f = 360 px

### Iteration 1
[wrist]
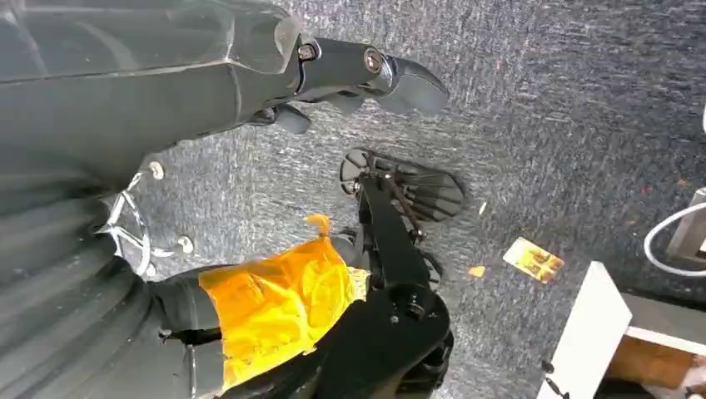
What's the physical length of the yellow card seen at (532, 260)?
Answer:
90 millimeters

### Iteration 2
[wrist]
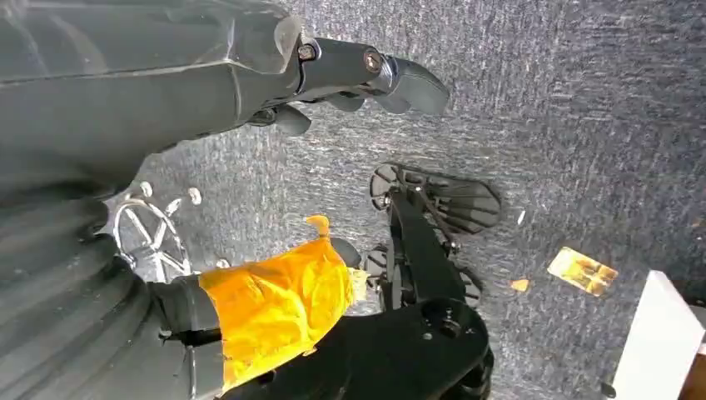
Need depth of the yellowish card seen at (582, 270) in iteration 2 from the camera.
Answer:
579 millimeters
